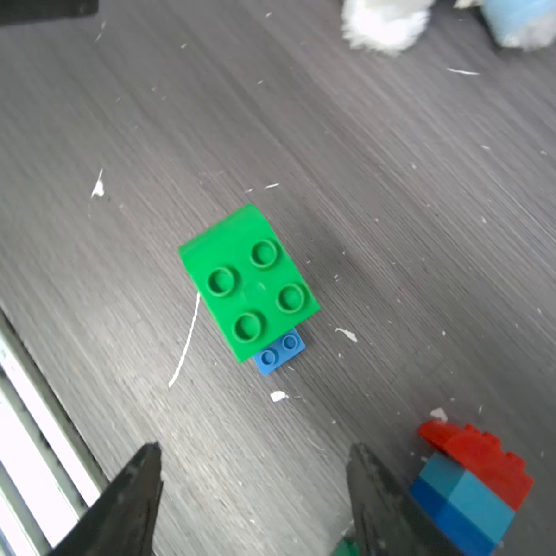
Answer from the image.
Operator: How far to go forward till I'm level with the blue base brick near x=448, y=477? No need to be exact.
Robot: 5 centimeters.
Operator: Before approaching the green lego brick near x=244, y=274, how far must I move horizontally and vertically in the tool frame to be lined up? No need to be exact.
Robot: 1 centimeter to the left, then 4 centimeters up.
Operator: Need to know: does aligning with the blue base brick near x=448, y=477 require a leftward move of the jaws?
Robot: Nope.
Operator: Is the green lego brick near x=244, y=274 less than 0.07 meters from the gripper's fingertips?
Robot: Yep.
